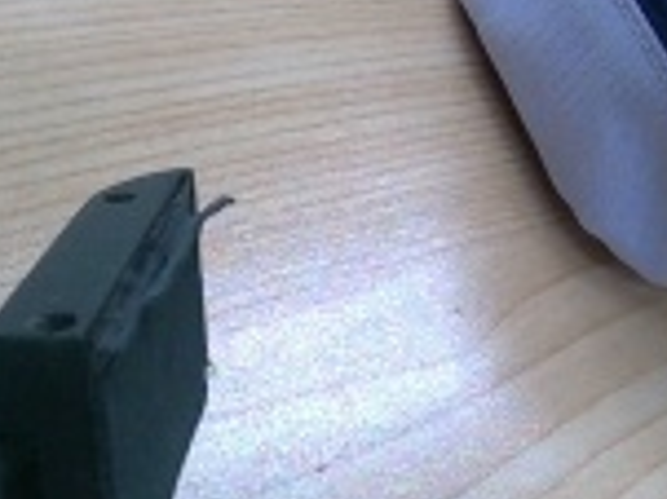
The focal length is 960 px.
Query: is the spot at (554, 59) more distant from the lens than the spot at (28, 298)
Reply YES or NO.
Result: YES
Query: Measure the straight-line distance from the spot at (554, 59) to the spot at (28, 298).
Result: 12.3 cm
Query: How far back from the lens is the spot at (390, 386)?
Result: 15.5 cm
